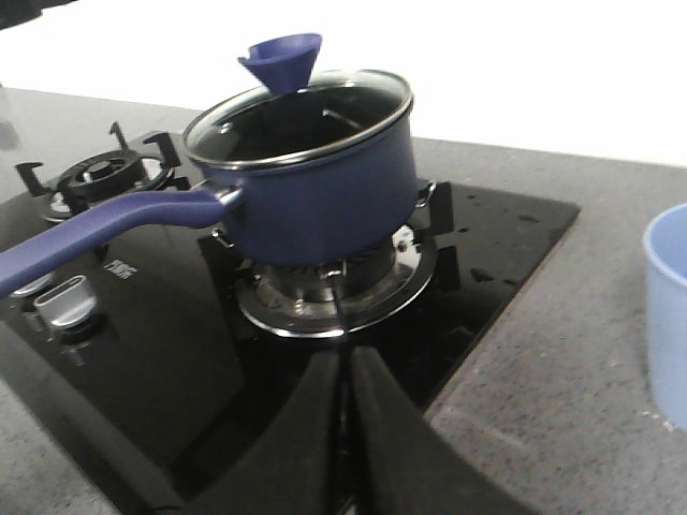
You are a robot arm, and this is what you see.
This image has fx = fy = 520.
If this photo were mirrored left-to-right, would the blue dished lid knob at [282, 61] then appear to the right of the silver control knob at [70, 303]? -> No.
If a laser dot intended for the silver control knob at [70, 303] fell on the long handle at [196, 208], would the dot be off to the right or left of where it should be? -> Right.
